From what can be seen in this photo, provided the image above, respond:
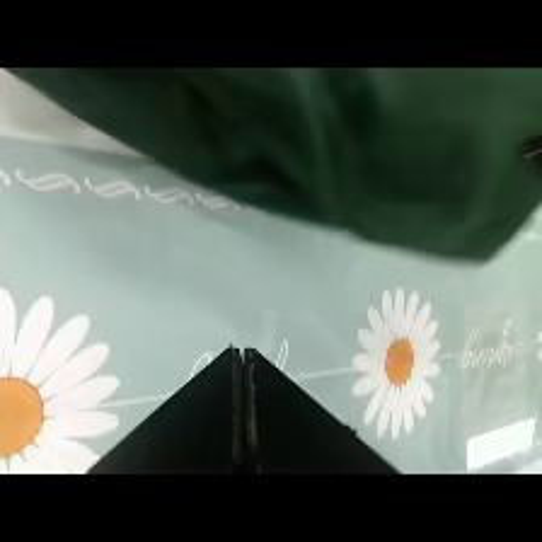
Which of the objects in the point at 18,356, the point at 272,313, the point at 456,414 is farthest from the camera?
the point at 456,414

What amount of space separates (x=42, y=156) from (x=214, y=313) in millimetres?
133

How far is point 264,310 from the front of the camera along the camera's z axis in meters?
0.378

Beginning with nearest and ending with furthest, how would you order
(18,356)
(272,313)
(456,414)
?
(18,356)
(272,313)
(456,414)

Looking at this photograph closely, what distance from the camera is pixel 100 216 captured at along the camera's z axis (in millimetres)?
303

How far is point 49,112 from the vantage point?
284 millimetres

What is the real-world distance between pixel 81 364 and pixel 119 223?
7.6cm

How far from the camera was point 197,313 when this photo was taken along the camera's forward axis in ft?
1.131

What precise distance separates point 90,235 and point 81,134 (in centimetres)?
5.2

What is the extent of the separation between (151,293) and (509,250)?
1.321 feet

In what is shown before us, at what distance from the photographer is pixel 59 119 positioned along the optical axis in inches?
11.32

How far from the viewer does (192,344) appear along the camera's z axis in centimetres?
34.3

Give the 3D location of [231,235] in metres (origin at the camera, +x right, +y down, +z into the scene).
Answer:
(-0.013, -0.027, 0.359)

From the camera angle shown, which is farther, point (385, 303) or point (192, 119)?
point (385, 303)

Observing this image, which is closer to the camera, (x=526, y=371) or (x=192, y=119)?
(x=192, y=119)

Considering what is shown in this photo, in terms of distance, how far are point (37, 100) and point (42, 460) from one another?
0.176 metres

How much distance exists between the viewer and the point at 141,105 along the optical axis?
309 mm

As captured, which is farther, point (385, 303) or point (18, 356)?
point (385, 303)

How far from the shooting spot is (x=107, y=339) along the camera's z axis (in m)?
0.308

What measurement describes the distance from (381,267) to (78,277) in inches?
9.64

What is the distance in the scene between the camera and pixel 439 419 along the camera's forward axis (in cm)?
51.1

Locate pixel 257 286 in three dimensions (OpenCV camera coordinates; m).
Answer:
(0.003, 0.004, 0.373)

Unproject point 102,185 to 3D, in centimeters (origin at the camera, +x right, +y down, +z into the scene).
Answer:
(-7.8, -5.0, 30.3)
